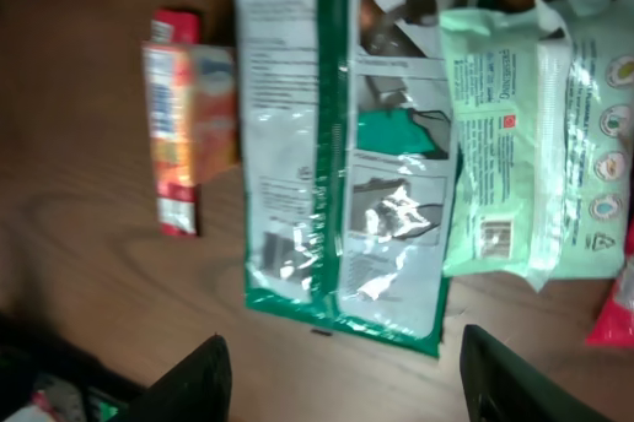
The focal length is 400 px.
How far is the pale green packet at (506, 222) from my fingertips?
roughly 0.128 metres

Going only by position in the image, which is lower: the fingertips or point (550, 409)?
point (550, 409)

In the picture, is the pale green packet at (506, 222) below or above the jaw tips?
above

